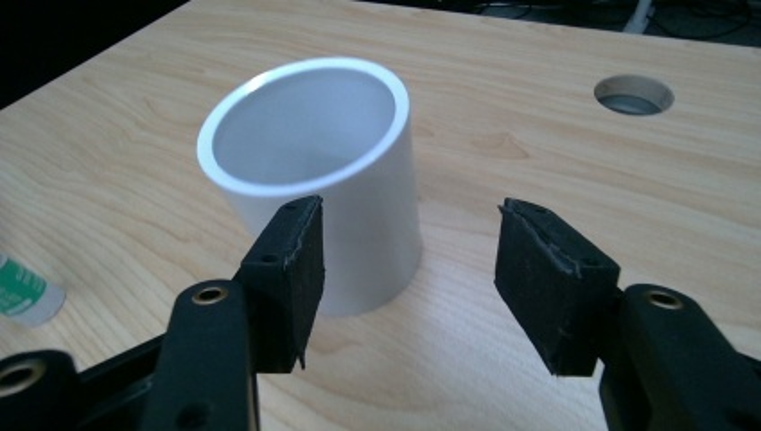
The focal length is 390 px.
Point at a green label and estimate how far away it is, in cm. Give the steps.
Location: (22, 284)
Edge pixels: (23, 266), (23, 311)
Span in the image = 311 - 266 = 45 px
Actual span ≈ 2.5 cm
Depth = focal length · actual span / span in the image = 390 · 2.5 / 45 = 21.7 cm
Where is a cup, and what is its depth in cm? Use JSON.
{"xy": [306, 135], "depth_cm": 20.1}
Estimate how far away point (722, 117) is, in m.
0.251
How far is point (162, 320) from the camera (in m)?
0.217
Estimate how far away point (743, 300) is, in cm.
17.7
